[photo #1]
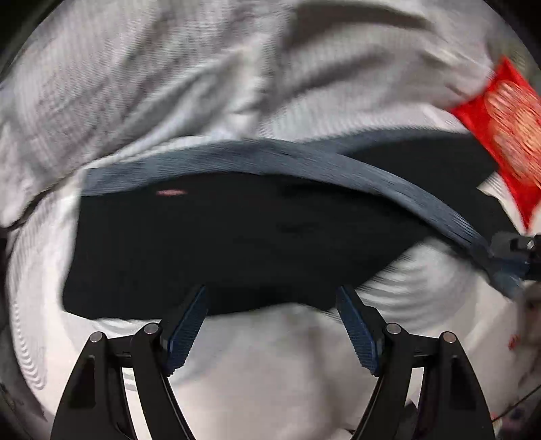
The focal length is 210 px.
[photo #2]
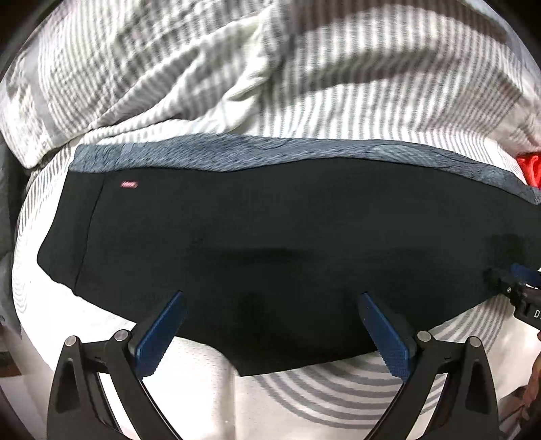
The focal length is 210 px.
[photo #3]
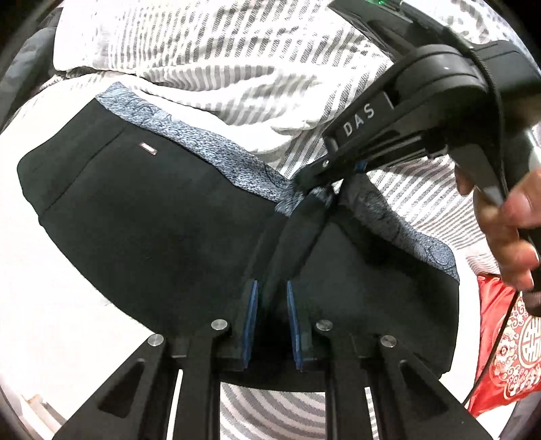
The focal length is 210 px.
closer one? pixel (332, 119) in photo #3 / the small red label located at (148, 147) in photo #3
the small red label located at (148, 147) in photo #3
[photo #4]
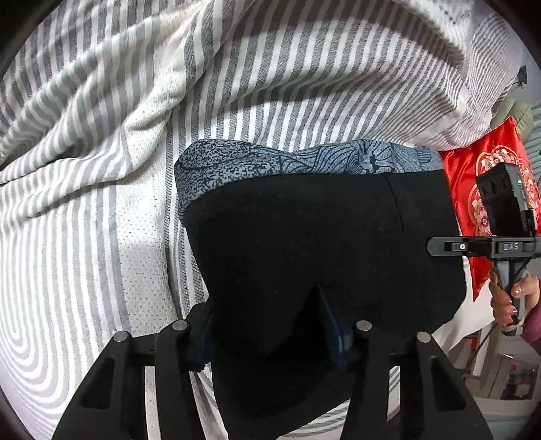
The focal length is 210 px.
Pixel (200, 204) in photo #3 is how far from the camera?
Close to 0.188m.
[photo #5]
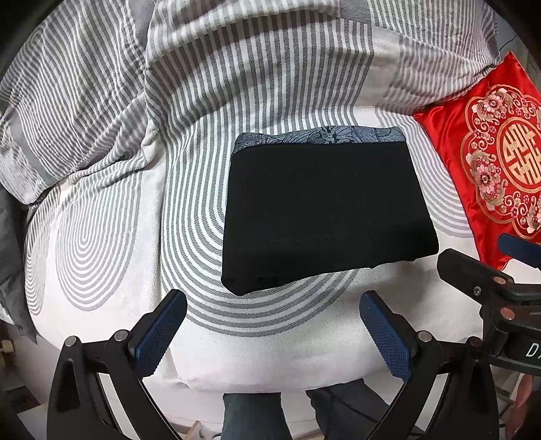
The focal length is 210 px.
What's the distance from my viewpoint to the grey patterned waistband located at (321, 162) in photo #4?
It's about 0.142m away.
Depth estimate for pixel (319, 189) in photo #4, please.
The depth is 0.131m.
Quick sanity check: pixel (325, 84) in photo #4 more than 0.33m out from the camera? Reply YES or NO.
NO.
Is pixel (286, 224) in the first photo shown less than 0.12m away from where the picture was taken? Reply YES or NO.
NO.
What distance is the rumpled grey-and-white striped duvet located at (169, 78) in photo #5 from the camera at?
Estimated at 0.229m.
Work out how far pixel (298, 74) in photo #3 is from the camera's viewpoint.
It's about 0.195m away.
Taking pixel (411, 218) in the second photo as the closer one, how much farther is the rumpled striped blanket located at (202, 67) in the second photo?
The rumpled striped blanket located at (202, 67) in the second photo is 0.039m farther back.
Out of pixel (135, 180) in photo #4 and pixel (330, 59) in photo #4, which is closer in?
That's pixel (330, 59) in photo #4.
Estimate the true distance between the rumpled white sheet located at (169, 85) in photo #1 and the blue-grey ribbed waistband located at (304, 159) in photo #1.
The distance is about 0.215m.
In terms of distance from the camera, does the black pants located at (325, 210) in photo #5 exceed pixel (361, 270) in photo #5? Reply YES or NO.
NO.
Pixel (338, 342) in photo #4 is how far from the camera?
Looks like 0.067m.
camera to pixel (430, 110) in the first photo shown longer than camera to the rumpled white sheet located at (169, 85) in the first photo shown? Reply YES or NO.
YES.
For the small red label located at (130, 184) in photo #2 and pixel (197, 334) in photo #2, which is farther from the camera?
the small red label located at (130, 184) in photo #2
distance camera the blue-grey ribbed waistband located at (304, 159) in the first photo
Roughly 0.236m from the viewpoint.
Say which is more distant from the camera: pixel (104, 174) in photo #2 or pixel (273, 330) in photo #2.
Pixel (104, 174) in photo #2.
